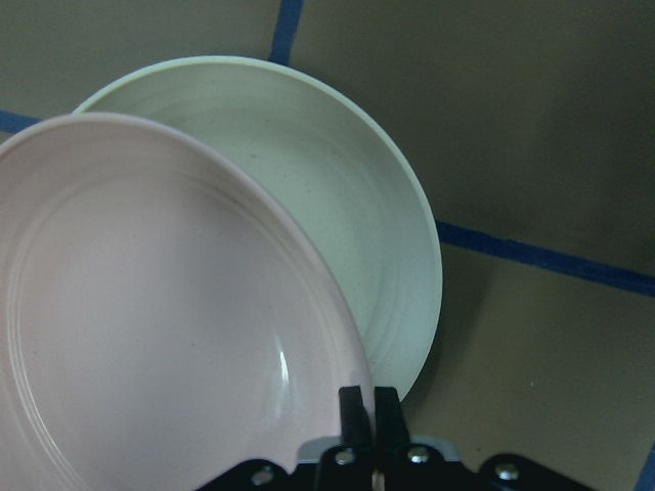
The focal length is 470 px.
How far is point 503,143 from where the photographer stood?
0.226 meters

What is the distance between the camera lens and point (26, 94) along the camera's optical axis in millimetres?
234

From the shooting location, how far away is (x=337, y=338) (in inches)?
6.69

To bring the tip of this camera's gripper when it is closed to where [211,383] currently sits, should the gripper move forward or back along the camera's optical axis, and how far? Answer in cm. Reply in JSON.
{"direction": "forward", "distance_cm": 3.2}

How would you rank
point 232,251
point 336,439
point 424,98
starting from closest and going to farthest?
1. point 336,439
2. point 232,251
3. point 424,98

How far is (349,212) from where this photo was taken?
0.229m

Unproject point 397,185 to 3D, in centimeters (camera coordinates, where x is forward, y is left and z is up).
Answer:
(21.2, -3.0, 2.8)

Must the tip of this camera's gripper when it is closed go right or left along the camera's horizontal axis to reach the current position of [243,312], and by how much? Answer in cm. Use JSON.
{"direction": "left", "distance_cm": 4.6}

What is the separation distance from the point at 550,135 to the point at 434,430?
16.2 cm

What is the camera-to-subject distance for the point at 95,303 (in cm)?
19.5

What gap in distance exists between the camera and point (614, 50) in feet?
0.709

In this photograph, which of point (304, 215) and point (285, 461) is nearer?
point (285, 461)

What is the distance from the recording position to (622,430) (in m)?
0.251

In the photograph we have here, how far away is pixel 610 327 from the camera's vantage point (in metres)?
0.241

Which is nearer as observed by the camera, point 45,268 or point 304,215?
point 45,268

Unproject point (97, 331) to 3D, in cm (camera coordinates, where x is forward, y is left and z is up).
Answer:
(19.8, 9.7, -3.5)

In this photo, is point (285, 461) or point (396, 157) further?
point (396, 157)

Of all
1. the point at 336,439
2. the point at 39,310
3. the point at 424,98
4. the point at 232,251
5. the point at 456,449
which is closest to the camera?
the point at 336,439

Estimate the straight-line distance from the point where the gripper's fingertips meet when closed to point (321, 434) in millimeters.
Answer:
25

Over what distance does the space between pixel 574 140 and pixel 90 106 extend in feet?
0.723

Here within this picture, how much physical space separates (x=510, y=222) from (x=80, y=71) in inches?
8.76

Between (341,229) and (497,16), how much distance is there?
0.121 meters

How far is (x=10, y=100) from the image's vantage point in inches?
9.25

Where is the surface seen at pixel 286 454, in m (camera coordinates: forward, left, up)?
(0.184, 0.017, -0.080)

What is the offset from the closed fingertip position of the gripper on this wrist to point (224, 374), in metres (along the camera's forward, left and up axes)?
(0.030, 0.055, 0.006)

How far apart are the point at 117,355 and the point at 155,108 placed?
0.109 m

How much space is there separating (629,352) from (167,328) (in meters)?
0.226
